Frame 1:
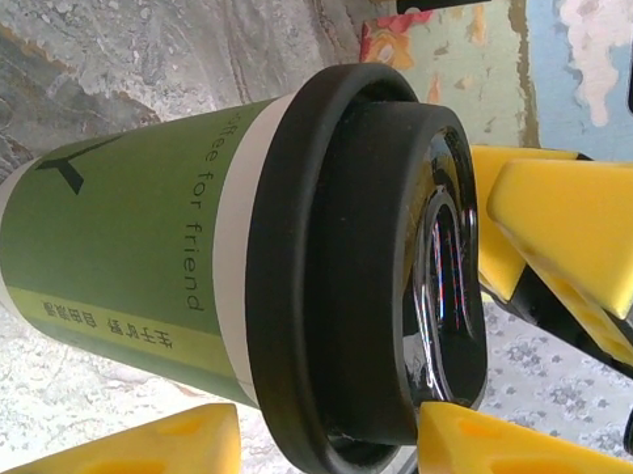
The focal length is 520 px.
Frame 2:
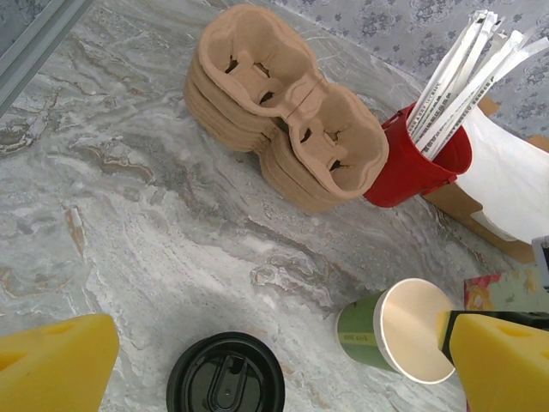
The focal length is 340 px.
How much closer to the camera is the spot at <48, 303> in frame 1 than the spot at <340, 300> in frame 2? 265 millimeters.
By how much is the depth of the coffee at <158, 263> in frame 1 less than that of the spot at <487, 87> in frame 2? 258 millimeters.
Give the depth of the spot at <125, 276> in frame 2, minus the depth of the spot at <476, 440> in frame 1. 256 millimeters.
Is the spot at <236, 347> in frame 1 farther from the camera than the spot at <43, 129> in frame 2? No.
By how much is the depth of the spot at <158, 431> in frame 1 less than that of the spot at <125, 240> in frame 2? 264 millimeters.
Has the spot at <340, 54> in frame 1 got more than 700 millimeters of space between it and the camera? No.
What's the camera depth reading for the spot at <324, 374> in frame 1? About 92 millimeters.
